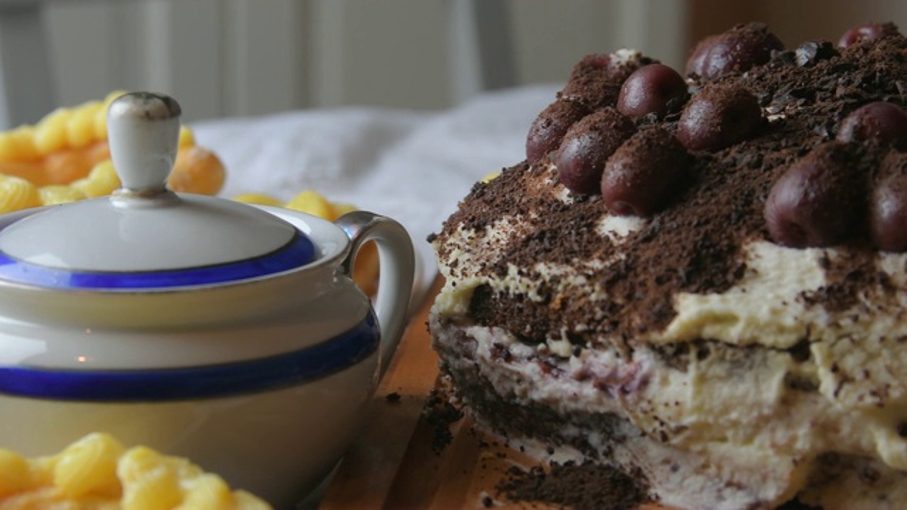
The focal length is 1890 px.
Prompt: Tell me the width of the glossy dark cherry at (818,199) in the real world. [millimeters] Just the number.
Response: 21

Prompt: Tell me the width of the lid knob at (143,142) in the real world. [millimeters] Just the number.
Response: 16

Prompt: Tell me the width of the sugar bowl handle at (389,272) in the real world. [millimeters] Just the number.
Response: 17

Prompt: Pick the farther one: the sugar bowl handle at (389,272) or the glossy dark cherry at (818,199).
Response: sugar bowl handle

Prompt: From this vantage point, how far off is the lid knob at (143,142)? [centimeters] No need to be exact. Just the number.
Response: 42

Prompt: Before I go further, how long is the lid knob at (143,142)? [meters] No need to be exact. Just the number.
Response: 0.02

